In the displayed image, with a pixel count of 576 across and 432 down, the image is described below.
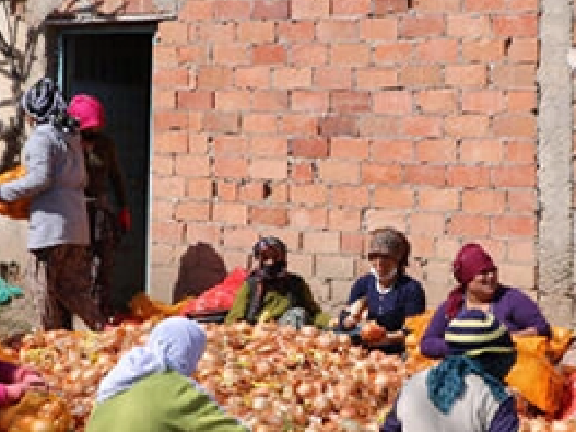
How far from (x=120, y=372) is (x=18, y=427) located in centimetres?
60

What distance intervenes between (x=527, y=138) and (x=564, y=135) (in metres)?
0.26

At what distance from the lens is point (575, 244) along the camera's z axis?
922cm

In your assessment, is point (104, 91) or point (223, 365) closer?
point (223, 365)

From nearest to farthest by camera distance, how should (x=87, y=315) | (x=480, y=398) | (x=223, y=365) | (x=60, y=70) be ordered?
(x=480, y=398) → (x=223, y=365) → (x=87, y=315) → (x=60, y=70)

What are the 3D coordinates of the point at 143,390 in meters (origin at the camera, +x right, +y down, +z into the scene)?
(-0.54, 0.66, 5.48)

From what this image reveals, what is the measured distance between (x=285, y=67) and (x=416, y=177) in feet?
4.19

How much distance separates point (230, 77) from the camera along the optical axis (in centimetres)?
1055

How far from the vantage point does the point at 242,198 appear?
1054 cm

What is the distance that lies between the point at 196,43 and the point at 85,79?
159 centimetres

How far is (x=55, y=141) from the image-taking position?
32.1ft

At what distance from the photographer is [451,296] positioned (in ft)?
27.6

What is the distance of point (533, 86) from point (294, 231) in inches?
79.6

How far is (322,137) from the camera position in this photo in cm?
1017

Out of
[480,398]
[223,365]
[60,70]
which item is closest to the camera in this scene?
[480,398]

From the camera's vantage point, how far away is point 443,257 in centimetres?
969

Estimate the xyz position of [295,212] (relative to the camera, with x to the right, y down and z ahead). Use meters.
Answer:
(0.05, -0.02, 10.31)

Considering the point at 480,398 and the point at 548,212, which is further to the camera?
the point at 548,212

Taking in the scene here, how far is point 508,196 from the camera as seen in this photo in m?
9.45

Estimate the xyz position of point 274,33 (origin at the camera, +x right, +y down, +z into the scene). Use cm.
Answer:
(-9, -128, 1034)

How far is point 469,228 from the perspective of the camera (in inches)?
378

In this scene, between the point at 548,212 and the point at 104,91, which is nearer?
the point at 548,212

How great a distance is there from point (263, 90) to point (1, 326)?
2.77m
